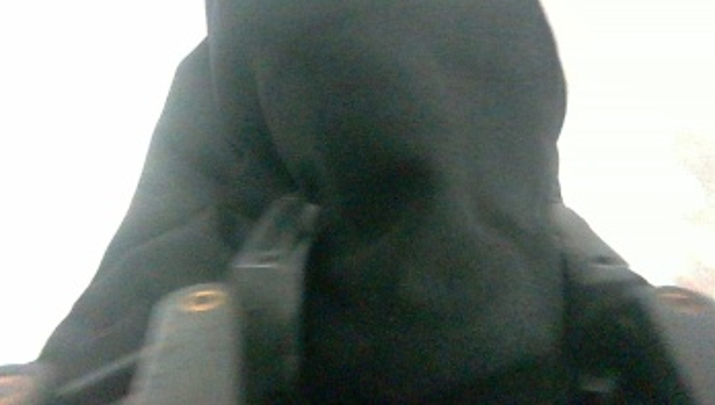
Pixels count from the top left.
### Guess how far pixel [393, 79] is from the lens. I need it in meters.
~0.086 meters

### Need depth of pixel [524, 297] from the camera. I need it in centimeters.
~7.7 centimeters

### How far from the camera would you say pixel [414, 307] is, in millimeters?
~77 millimeters

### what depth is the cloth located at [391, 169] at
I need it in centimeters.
~8.3 centimeters

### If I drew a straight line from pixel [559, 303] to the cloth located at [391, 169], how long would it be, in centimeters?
~3.9 centimeters

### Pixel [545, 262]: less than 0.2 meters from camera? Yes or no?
Yes

